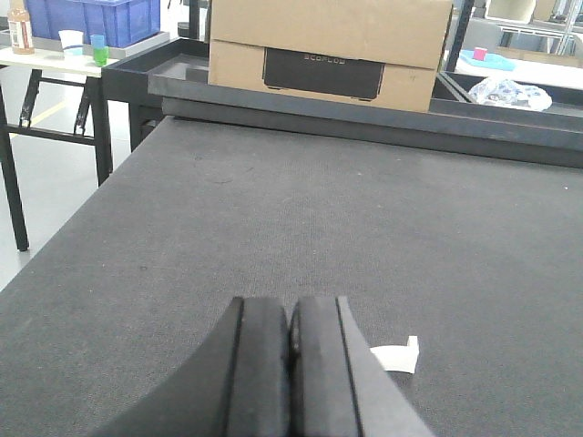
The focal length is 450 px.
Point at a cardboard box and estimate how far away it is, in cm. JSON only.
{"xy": [365, 52], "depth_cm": 90.8}
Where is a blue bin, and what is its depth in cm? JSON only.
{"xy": [126, 22], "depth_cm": 153.4}
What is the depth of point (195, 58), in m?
1.804
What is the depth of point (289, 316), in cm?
46.8
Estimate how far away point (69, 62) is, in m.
1.406
